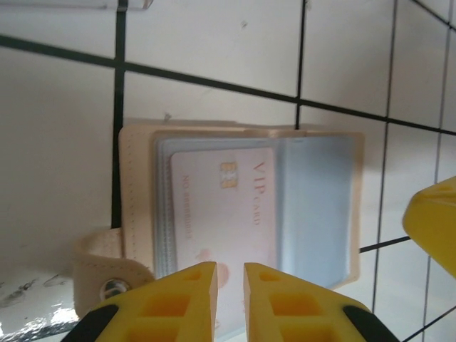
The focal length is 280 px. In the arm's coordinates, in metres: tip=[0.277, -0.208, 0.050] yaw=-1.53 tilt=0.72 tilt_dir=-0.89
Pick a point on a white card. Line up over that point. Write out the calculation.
White card: at (224, 189)
Where the gripper would land: (186, 248)
Gap right in the picture ≈ 0.019 m
Gap up in the picture ≈ 0.024 m
Picture right, in the arm's axes = (cos(yaw), sin(yaw)) = (cos(-1.53), sin(-1.53)) = (0.041, -0.999)
Picture up, in the arm's axes = (-sin(yaw), cos(yaw)) = (0.999, 0.041)
Move = gap right × picture right + gap up × picture up = 0.019 × (0.041, -0.999) + 0.024 × (0.999, 0.041) = (0.025, -0.018) m
New position = tip + move = (0.277, -0.208) + (0.025, -0.018) = (0.302, -0.226) m
Length of the move = √(0.025² + (-0.018)²) = 0.031 m
Lined up already (within 0.02 m)? 0.031 ≥ 0.02, so no
